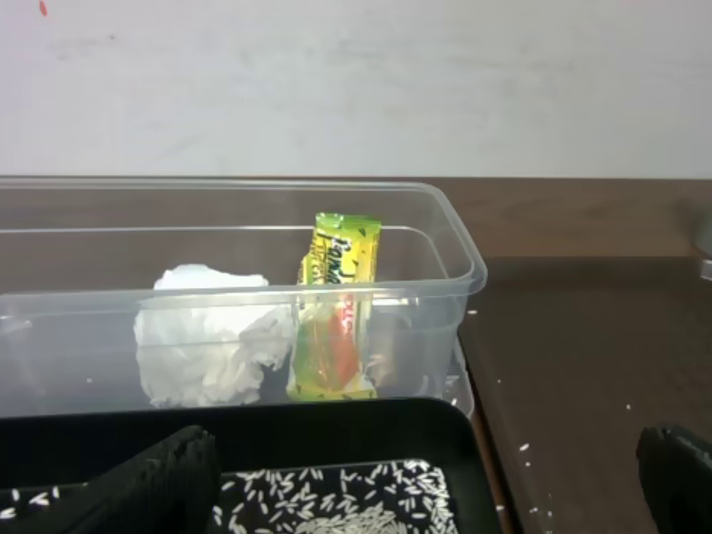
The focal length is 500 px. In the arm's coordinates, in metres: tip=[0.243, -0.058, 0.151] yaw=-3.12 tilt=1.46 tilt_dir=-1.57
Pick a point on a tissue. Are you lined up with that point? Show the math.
Tissue: pixel (211, 344)
Going straight down, the gripper lands: below the picture
Gap right in the picture ≈ -0.093 m
Gap up in the picture ≈ 0.120 m
Picture right, in the arm's axes = (cos(yaw), sin(yaw)) = (cos(-3.12), sin(-3.12)) = (-1.000, -0.022)
Picture up, in the arm's axes = (-sin(yaw), cos(yaw)) = (0.022, -1.000)
Move = gap right × picture right + gap up × picture up = -0.093 × (-1.000, -0.022) + 0.120 × (0.022, -1.000) = (0.096, -0.118) m
New position = tip + move = (0.243, -0.058) + (0.096, -0.118) = (0.339, -0.176) m
Length of the move = √(0.096² + (-0.118)²) = 0.152 m
Lined up (within 0.02 m)? 0.152 ≥ 0.02, so no
